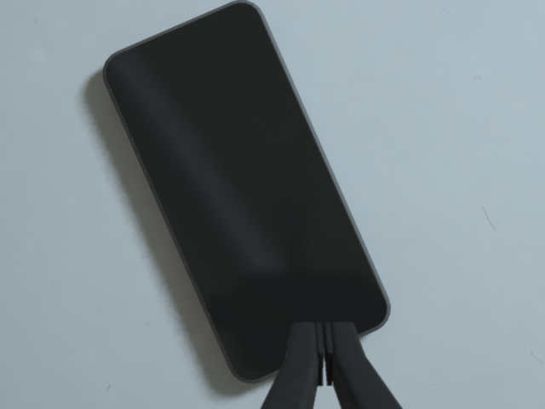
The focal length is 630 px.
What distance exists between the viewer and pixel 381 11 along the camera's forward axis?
0.283m

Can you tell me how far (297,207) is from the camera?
0.274 metres

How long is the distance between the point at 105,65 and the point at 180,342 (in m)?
0.127

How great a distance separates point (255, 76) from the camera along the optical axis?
0.276m

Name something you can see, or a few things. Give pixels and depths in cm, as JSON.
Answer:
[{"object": "phone", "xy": [243, 186], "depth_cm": 27.5}]

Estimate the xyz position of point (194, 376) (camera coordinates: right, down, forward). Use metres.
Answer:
(-0.035, 0.076, 0.282)

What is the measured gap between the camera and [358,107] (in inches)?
11.12

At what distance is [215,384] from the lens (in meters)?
0.282

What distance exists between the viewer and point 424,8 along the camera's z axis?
11.12 inches

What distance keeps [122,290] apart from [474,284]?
15.8 cm

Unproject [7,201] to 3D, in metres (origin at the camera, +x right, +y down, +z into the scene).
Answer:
(-0.118, -0.001, 0.287)

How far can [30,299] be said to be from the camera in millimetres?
285

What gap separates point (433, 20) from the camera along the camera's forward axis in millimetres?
282

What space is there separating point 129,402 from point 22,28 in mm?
174

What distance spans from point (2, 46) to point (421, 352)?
23.2cm
